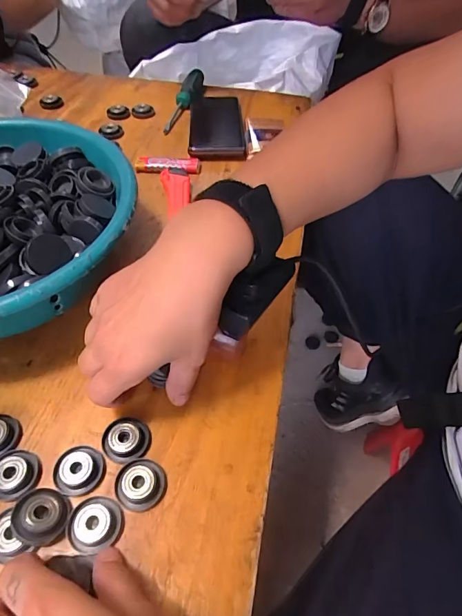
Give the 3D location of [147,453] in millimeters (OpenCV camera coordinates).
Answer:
(-60, 104, 291)

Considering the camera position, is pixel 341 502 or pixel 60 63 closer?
pixel 341 502

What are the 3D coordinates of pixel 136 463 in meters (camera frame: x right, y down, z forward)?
(-0.066, 0.108, 0.283)

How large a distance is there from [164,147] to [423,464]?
523mm

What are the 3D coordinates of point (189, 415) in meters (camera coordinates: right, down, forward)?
(-0.032, 0.083, 0.313)

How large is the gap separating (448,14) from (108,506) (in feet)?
2.852

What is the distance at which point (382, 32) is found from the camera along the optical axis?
2.142 ft

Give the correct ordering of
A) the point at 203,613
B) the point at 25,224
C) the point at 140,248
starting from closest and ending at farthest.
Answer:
1. the point at 203,613
2. the point at 25,224
3. the point at 140,248

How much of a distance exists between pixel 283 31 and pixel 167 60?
0.785ft

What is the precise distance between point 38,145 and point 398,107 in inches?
14.02

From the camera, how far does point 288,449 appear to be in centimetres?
80.8

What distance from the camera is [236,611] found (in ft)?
0.781

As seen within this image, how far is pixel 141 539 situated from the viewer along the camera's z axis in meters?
0.259

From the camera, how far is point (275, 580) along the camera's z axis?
646mm

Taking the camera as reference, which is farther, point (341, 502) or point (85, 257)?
point (341, 502)

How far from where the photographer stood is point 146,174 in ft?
1.687

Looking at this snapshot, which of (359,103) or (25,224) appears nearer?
(359,103)

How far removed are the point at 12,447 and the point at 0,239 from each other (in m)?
0.161

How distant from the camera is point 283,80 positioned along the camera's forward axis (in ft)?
2.362

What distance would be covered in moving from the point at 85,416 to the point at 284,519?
0.541 meters

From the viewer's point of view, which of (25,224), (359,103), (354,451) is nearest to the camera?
(359,103)

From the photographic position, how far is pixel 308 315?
998 millimetres

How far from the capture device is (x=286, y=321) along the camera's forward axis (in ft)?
1.226
